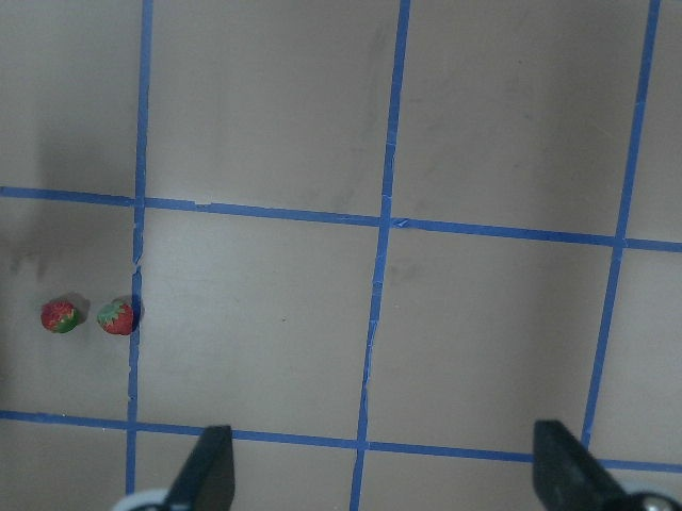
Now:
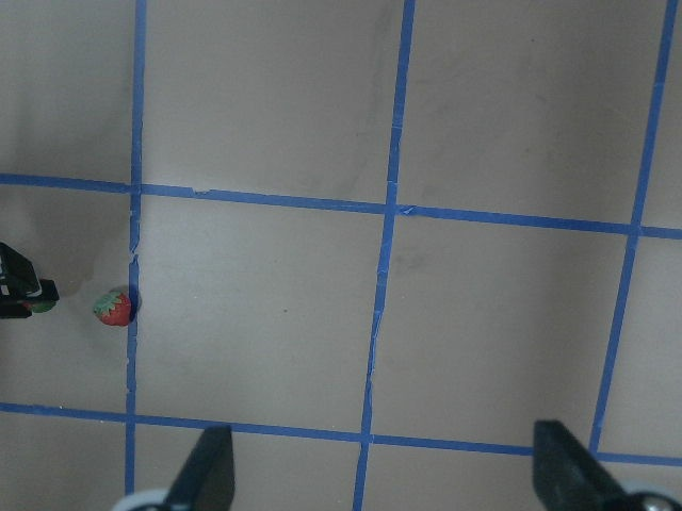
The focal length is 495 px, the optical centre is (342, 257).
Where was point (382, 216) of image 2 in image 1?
[376, 229]
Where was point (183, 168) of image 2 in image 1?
[186, 182]
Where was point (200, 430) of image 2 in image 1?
[201, 433]
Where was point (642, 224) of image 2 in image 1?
[626, 236]
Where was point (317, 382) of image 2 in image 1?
[314, 390]
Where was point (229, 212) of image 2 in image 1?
[230, 224]
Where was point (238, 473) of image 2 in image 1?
[236, 480]
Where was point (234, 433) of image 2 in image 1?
[234, 440]
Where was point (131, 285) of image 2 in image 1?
[134, 296]
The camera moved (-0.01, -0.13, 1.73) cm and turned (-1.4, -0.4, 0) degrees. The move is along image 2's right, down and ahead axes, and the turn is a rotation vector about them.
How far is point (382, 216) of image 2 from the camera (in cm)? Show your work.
In image 1: (376, 229)
Lens distortion: small
With the camera's turn undone = (376, 229) rotated by (1.4, 0.4, 0) degrees = (380, 217)
Disparity in x = 380 - 382 = -2 px, too small to triangulate
Estimated depth ~ 47.5 cm
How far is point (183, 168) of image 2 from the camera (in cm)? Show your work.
In image 1: (186, 182)
Lens distortion: small
With the camera's turn undone = (186, 182) rotated by (1.4, 0.4, 0) degrees = (189, 170)
Disparity in x = 189 - 183 = 6 px, too small to triangulate
Estimated depth ~ 46.9 cm
